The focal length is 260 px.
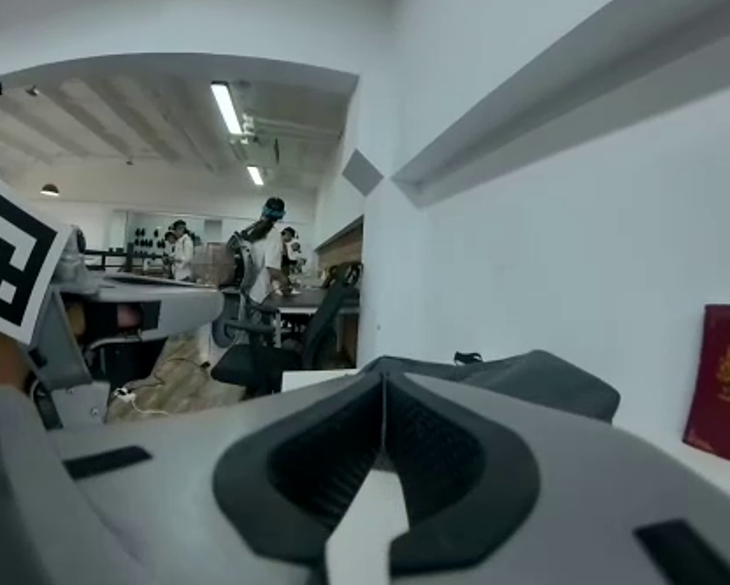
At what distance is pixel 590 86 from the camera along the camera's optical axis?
0.365m

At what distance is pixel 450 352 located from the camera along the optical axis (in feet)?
3.293

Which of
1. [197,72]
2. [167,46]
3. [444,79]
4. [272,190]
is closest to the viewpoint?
[444,79]

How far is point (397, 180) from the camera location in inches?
47.79

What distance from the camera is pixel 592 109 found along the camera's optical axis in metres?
0.381

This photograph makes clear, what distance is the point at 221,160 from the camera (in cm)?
445.2

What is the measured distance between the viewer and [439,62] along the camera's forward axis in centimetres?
71.4

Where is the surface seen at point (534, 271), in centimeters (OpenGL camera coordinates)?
(43.9, 4.2, -61.4)

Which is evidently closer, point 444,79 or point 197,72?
point 444,79

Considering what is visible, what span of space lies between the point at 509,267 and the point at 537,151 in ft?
1.099

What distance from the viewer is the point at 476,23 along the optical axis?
49.6 cm

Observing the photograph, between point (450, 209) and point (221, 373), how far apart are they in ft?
4.476

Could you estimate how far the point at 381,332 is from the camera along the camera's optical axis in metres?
1.270

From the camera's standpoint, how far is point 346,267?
1584 millimetres

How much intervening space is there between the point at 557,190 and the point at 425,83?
696 millimetres

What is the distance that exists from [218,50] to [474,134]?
1453 mm

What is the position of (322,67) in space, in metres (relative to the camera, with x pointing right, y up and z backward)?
(-0.266, 1.242, -1.154)

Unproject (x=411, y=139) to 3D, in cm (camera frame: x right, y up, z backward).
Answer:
(19.1, 63.0, -97.0)

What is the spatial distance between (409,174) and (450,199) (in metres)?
0.274

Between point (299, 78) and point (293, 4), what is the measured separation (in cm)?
53.0

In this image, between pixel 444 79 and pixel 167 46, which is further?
pixel 167 46

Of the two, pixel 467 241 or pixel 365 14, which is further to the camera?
pixel 365 14

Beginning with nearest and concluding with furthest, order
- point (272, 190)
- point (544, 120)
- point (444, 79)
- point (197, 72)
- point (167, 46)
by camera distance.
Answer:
point (544, 120), point (444, 79), point (167, 46), point (197, 72), point (272, 190)
